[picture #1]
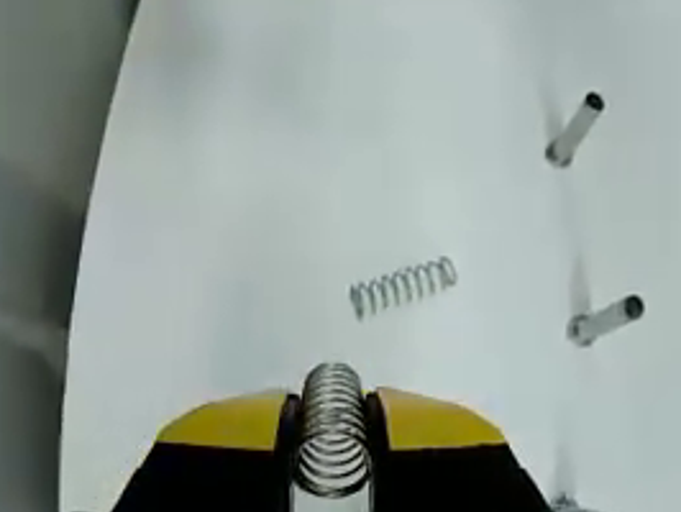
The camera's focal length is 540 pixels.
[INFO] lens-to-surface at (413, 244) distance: 28.4 cm
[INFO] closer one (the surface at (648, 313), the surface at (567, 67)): The surface at (648, 313)
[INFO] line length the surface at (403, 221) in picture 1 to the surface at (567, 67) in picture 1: 15.6 cm
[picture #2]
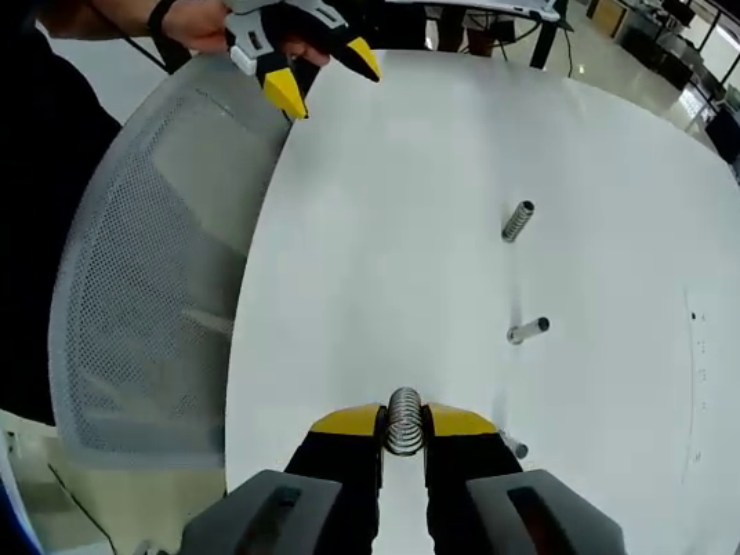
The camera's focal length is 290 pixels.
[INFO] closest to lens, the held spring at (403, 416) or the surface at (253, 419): The held spring at (403, 416)
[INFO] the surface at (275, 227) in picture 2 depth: 30.6 cm
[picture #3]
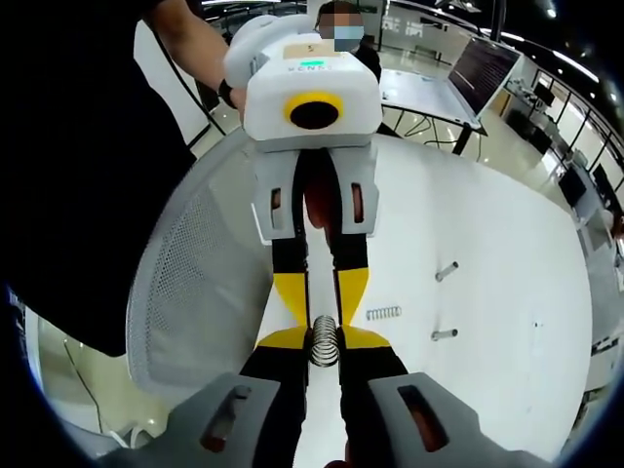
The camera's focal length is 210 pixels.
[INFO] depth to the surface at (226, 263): 32.0 cm
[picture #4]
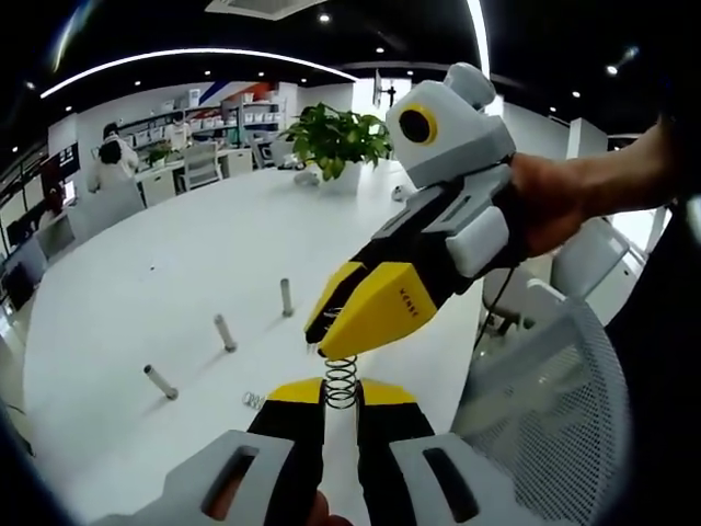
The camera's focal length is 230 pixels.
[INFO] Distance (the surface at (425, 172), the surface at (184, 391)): 32.5 cm
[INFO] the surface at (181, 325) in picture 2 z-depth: 27.1 cm
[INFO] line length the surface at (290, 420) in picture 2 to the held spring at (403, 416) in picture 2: 16.9 cm
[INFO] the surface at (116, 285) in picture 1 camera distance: 27.8 cm
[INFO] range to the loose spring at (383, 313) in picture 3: 29.1 cm
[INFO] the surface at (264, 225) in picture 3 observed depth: 13.1 cm
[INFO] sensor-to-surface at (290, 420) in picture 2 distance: 23.6 cm
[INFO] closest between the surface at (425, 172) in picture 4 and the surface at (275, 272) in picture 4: The surface at (425, 172) in picture 4
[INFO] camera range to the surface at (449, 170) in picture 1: 29.7 cm
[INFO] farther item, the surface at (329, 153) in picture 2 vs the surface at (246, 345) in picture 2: The surface at (329, 153) in picture 2
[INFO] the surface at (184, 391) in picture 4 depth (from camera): 19.7 cm
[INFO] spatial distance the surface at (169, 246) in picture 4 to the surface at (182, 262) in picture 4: 11.8 cm
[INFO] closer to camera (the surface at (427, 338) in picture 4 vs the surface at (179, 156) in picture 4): The surface at (427, 338) in picture 4
